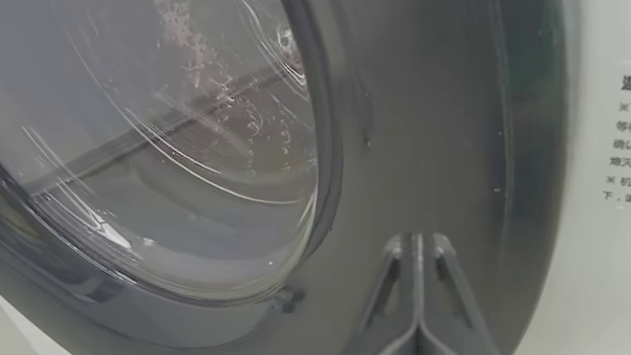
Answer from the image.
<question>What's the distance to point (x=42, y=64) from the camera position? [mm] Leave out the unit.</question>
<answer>383</answer>
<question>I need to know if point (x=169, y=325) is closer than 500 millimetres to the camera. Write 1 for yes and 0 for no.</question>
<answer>1</answer>
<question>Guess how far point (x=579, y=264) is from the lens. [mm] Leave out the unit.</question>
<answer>187</answer>
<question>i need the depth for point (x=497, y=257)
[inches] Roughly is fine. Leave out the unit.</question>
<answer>6</answer>
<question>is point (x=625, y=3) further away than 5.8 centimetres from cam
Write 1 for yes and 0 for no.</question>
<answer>1</answer>
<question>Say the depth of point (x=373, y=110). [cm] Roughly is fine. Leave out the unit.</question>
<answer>16</answer>
